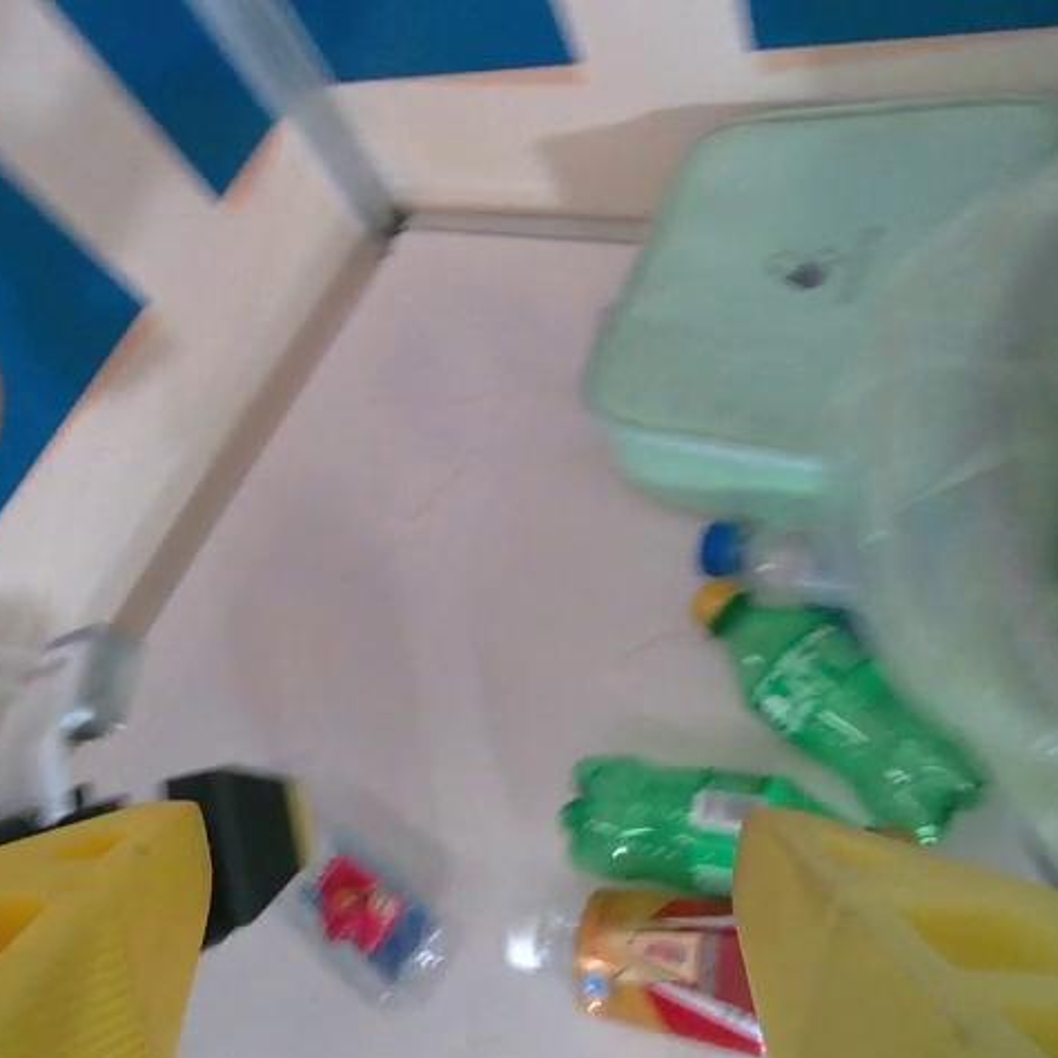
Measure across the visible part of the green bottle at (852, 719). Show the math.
Physical size ≈ 15.4 cm
Edge pixels: (715, 582), (950, 817)
Size in pixels = sqrt((950 - 715)^2 + (817 - 582)^2) = 332 px
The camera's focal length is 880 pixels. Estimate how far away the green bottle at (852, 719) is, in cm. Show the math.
Distance = focal length * physical size / size in pixels = 880 * 15.4 / 332 = 40.8 cm
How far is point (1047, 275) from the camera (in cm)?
22.5
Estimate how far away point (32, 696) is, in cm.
34.8
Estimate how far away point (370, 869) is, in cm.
47.6
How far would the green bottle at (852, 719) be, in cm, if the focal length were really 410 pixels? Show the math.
Distance = focal length * physical size / size in pixels = 410 * 15.4 / 332 = 19.0 cm
